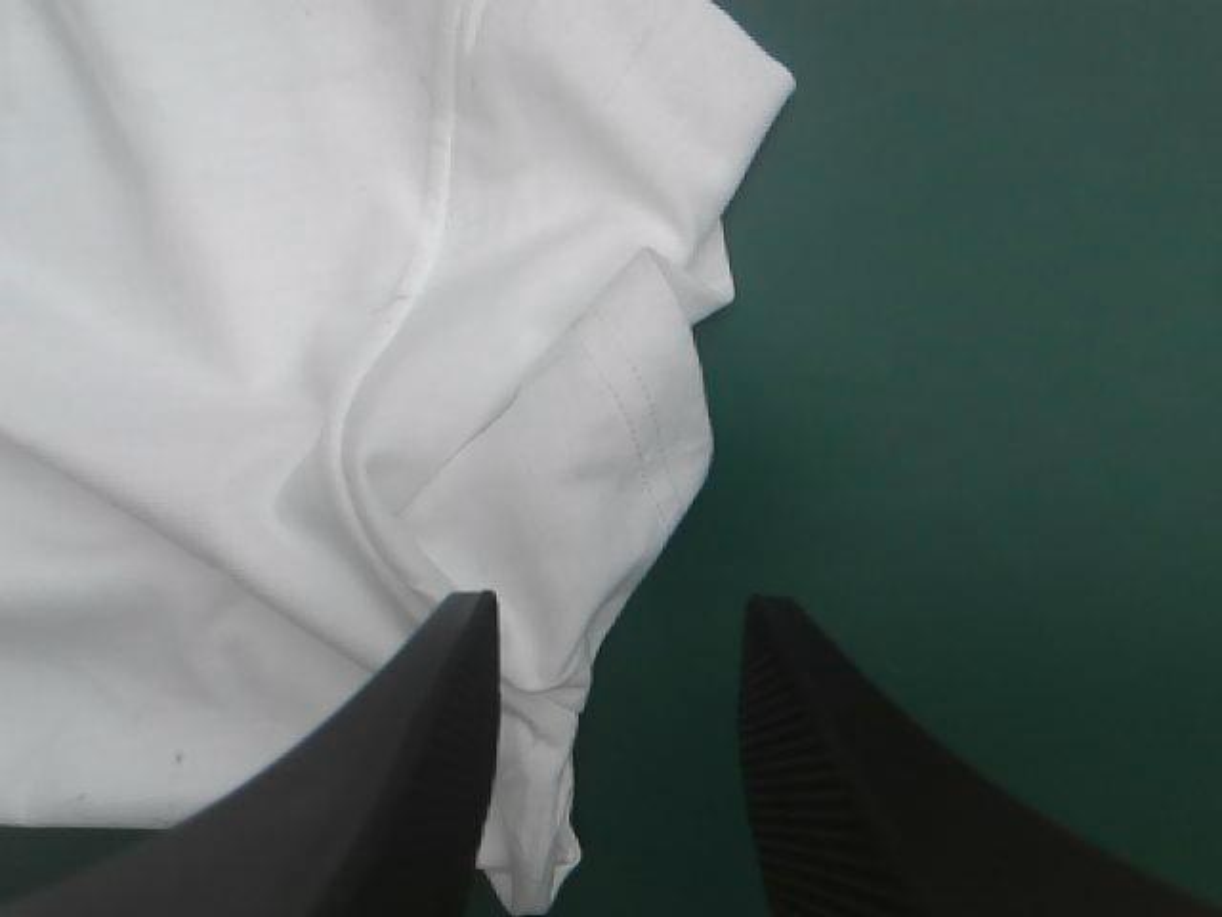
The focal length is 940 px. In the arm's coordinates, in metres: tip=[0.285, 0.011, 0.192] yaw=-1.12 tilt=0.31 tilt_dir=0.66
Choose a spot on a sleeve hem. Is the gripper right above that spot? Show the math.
Sleeve hem: at (613, 413)
Going straight down, the gripper lands at: (640, 532)
Offset right in the image ≈ -0.006 m
Offset up in the image ≈ 0.027 m
Image right, in the arm's axes = (cos(yaw), sin(yaw)) = (cos(-1.12), sin(-1.12)) = (0.436, -0.900)
Image up, in the arm's axes = (-sin(yaw), cos(yaw)) = (0.900, 0.436)
Move = offset right × image right + offset up × image up = -0.006 × (0.436, -0.900) + 0.027 × (0.900, 0.436) = (0.022, 0.017) m
New position = tip + move = (0.285, 0.011) + (0.022, 0.017) = (0.307, 0.028) m
Distance to move = √(0.022² + 0.017²) = 0.028 m
Lined up (within 0.02 m)? 0.028 ≥ 0.02, so no
